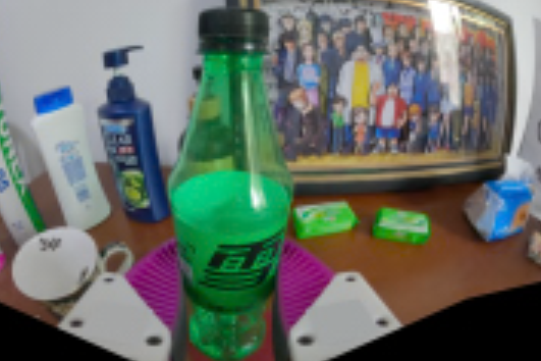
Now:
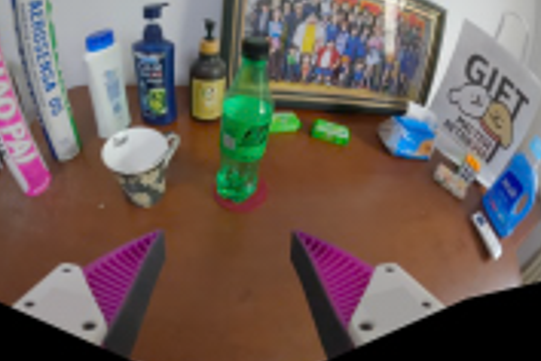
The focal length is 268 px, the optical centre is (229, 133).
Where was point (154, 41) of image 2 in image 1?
[122, 101]
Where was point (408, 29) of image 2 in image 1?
[481, 53]
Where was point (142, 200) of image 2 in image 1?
hidden
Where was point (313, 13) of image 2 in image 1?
[361, 46]
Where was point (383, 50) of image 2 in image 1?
[459, 88]
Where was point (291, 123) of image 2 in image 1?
[343, 220]
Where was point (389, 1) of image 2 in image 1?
[454, 15]
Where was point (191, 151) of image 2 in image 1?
hidden
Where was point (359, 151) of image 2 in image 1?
[442, 248]
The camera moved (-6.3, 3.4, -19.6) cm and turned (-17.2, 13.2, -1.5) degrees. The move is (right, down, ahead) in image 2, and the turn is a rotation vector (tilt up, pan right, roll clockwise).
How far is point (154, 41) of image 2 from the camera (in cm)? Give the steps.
In image 1: (122, 101)
Lens distortion: too large to triangulate
Depth ≈ 44.4 cm
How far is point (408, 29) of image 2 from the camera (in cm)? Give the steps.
In image 1: (481, 53)
Lens distortion: too large to triangulate
Depth ≈ 54.4 cm
